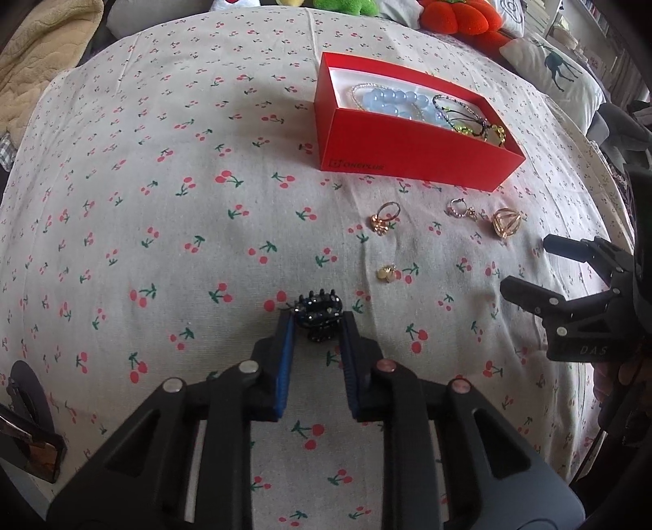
In this image, which is closer: the pale cherry-print sheet @ [162, 203] or the open red box @ [407, 159]?
Answer:
the pale cherry-print sheet
In this image, which is closer: the tiny gold stud @ [387, 273] or the large gold ornament @ [505, 222]?
Answer:
the tiny gold stud
In this image, which is closer: point [137, 308] or point [510, 167]?
Answer:
point [137, 308]
In this image, which is closer: point [252, 343] or point [227, 385]?
Answer:
point [227, 385]
What's the 3D distance the pale cherry-print sheet @ [162, 203] to point [424, 323]? (in mm)
Answer:
178 millimeters
Next, the distance between the tiny gold stud @ [387, 273] and the open red box @ [407, 159]. (in mm)
Answer:
87 millimeters
Between point [416, 350] and the large gold ornament @ [505, 222], how far is it? (in mm)
Answer:
142 millimeters
Point [424, 323] — depth? (in mm)
Answer:
133 millimeters
